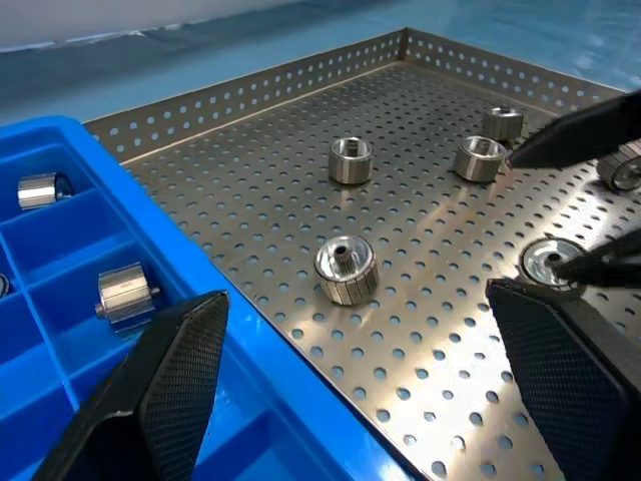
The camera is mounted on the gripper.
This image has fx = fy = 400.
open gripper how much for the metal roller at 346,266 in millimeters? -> Approximately 32 mm
